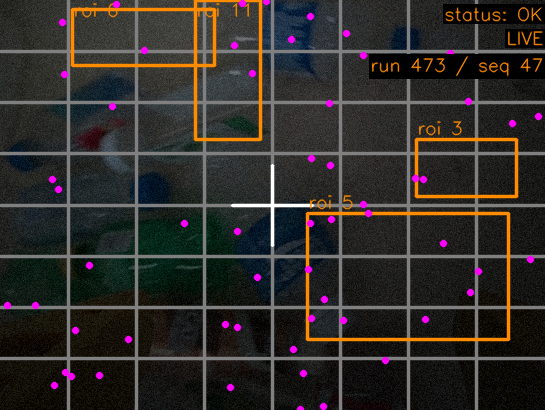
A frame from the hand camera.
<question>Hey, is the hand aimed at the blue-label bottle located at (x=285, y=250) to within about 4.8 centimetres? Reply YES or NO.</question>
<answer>NO</answer>
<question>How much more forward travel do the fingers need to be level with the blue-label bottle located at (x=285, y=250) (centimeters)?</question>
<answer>13.6</answer>
